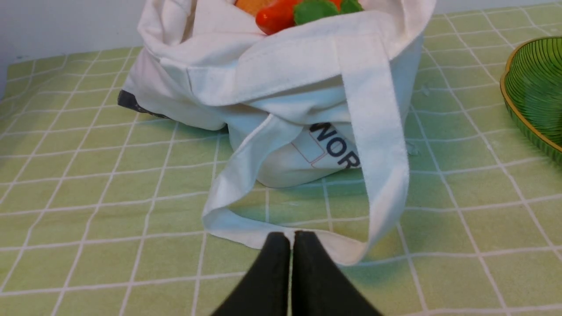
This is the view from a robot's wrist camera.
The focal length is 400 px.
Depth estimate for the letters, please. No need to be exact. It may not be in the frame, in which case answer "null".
264 millimetres
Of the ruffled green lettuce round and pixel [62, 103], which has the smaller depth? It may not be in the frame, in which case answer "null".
null
